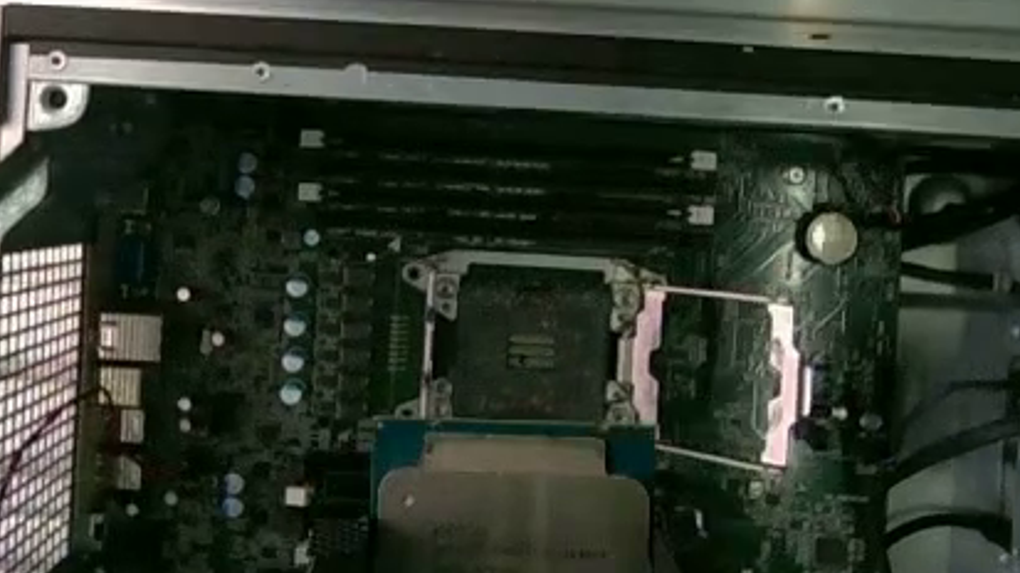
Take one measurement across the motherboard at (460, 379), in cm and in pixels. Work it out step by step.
Physical span ~ 29.0 cm
Opposite edges: (138, 371), (894, 391)
Span in pixels = sqrt((894 - 138)**2 + (391 - 371)**2) = 756 px
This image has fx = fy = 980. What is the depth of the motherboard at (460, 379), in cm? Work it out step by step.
Distance = focal length * physical span / span in pixels = 980 * 29.0 / 756 = 37.6 cm
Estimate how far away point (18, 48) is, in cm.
23.6
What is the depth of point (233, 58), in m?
0.236
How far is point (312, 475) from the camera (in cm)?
37.4
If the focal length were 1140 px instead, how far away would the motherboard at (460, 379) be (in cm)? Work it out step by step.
Distance = focal length * physical span / span in pixels = 1140 * 29.0 / 756 = 43.7 cm
